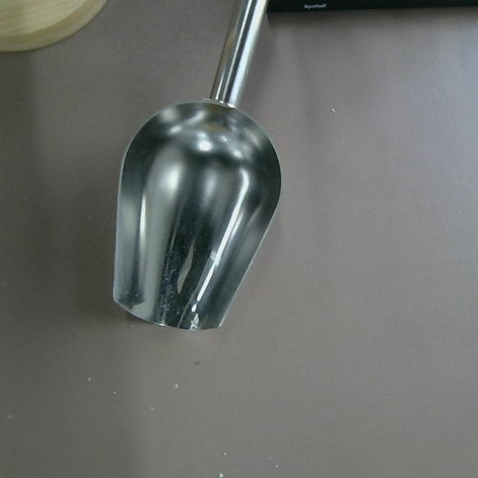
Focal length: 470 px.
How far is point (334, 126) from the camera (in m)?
0.338
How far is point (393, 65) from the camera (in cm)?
34.5
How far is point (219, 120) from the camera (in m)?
0.285
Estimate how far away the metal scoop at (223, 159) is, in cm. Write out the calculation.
Actual size ≈ 9.1 cm
Endpoints: (127, 149), (278, 165)
Size in pixels = sqrt((278 - 127)^2 + (165 - 149)^2) = 152 px
Depth = focal length * actual size / size in pixels = 470 * 9.1 / 152 = 28.1 cm
